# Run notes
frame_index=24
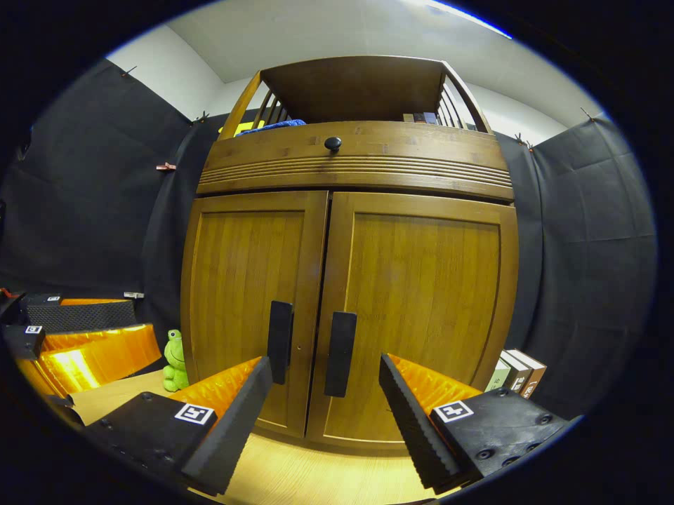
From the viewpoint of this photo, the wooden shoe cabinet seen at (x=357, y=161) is 0.321 m away.
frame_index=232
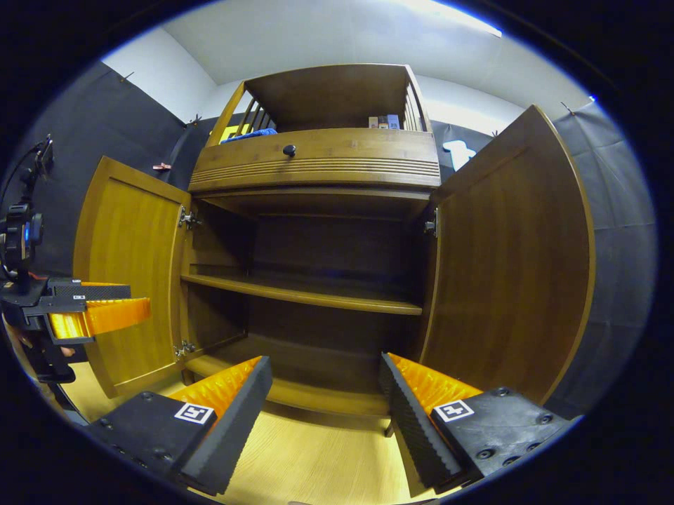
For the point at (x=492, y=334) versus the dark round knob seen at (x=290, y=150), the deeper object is the dark round knob seen at (x=290, y=150).
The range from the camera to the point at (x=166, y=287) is 0.395 m.
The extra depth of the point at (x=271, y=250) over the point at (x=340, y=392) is 0.348 m.
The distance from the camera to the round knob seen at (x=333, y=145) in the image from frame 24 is 0.312 m.
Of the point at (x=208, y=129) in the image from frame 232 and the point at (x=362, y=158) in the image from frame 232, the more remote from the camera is the point at (x=208, y=129) in the image from frame 232.
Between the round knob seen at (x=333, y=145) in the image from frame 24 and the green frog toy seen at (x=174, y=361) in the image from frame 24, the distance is 0.705 m.
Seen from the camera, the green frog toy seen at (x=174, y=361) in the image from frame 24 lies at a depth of 0.433 m.
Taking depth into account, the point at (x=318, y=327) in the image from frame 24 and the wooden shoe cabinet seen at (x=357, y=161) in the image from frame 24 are 0.289 m apart.
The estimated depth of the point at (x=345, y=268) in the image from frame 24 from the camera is 0.304 m.
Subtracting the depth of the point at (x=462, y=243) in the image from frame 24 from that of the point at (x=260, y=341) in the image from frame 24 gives 0.042 m.
